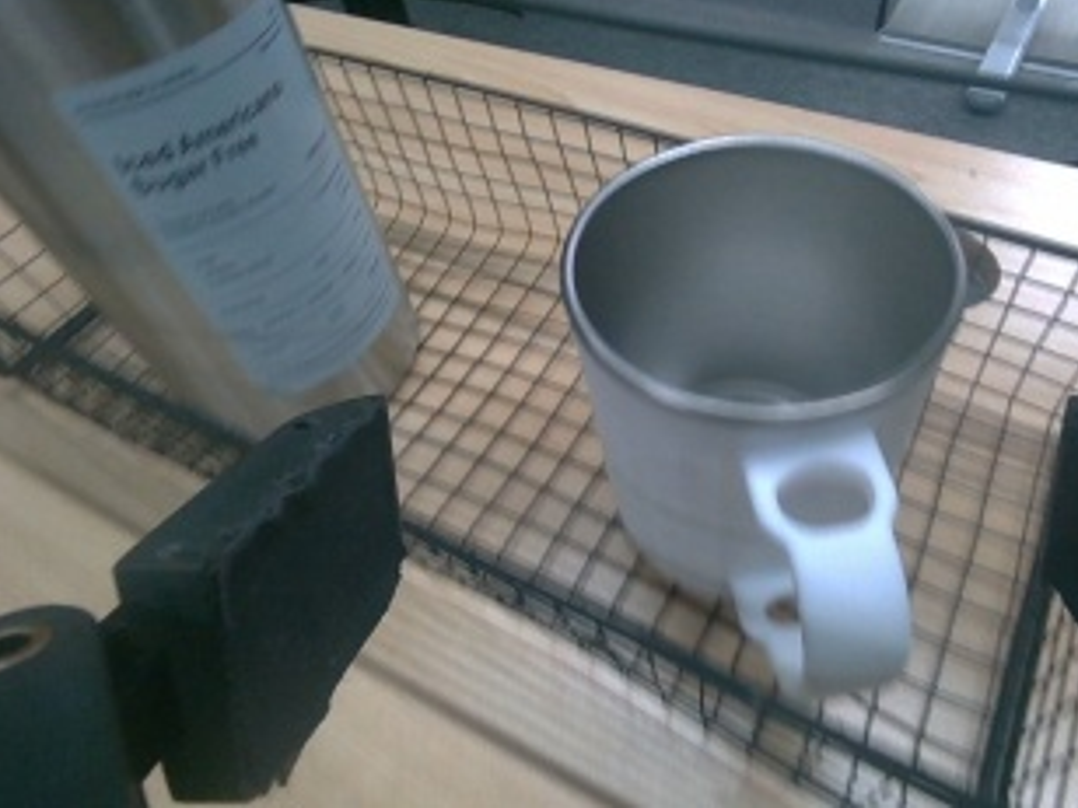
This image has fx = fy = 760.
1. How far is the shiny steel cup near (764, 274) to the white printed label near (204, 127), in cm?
Around 14.9 centimeters
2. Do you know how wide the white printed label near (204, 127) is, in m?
Around 0.054 meters
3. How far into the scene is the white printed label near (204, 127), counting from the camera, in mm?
Around 179 millimeters
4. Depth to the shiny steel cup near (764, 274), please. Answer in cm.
Around 22.4 centimeters
